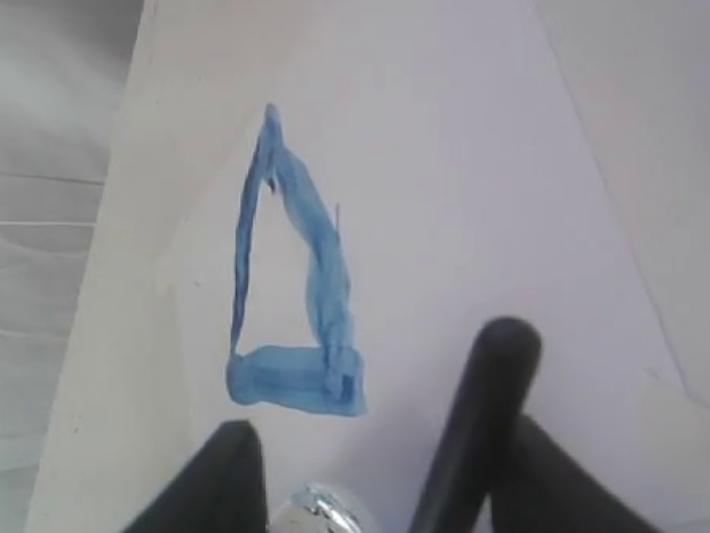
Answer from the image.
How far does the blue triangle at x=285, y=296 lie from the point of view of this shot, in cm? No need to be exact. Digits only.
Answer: 34
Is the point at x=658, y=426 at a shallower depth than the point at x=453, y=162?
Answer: yes
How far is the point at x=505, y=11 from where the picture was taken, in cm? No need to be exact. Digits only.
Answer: 22
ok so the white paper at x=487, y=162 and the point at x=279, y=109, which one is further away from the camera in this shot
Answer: point at x=279, y=109
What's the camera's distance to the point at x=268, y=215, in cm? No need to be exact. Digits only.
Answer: 35
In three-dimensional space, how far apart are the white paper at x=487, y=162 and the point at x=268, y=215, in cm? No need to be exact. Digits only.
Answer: 15
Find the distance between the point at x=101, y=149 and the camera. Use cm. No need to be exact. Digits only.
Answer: 69
